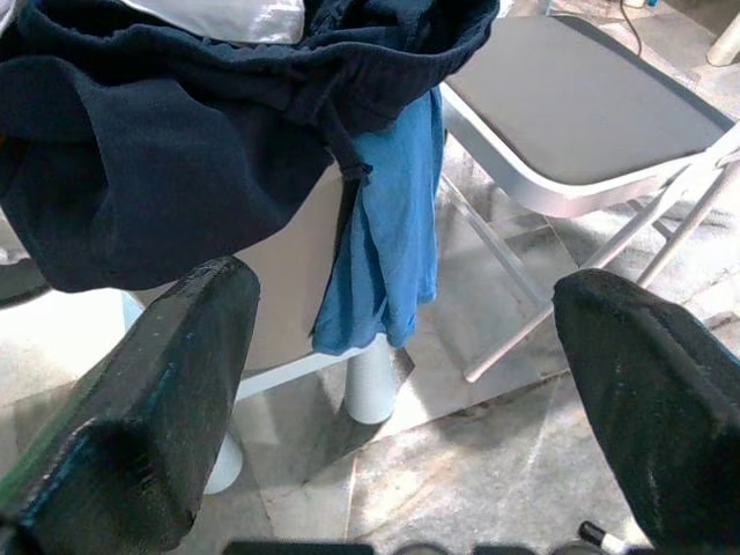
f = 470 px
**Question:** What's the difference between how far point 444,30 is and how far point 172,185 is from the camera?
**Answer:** Compared with point 172,185, point 444,30 is farther from the lens by 0.073 meters.

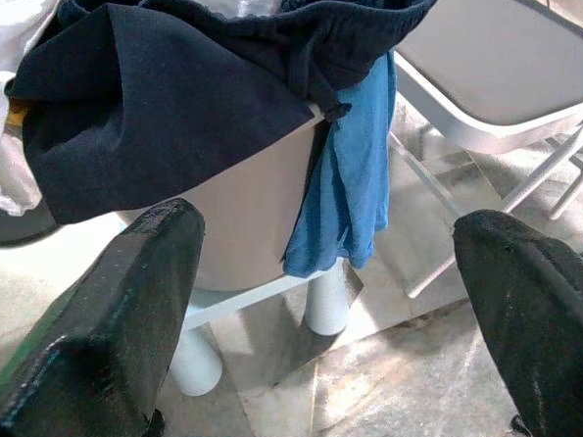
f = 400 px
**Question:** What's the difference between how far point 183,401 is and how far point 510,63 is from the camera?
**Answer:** Compared with point 510,63, point 183,401 is farther from the lens by 0.157 meters.

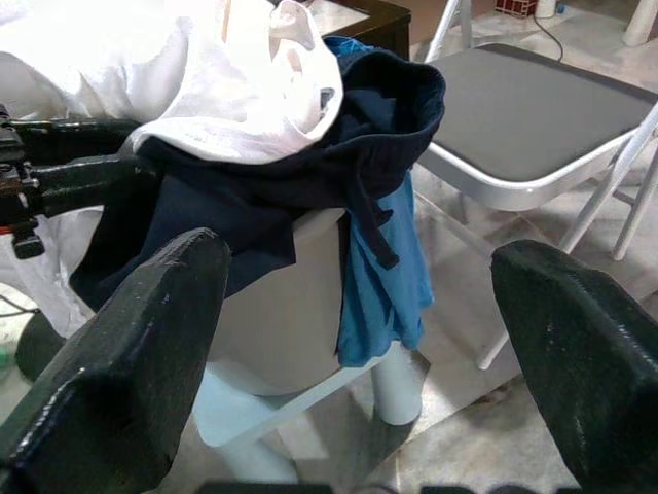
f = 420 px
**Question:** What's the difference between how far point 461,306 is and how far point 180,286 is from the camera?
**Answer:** Compared with point 180,286, point 461,306 is farther from the lens by 0.804 meters.

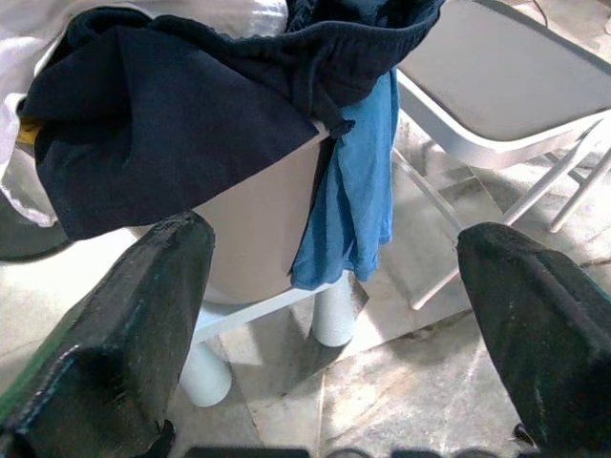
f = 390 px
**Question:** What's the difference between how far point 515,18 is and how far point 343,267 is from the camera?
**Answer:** Compared with point 343,267, point 515,18 is farther from the lens by 0.270 meters.

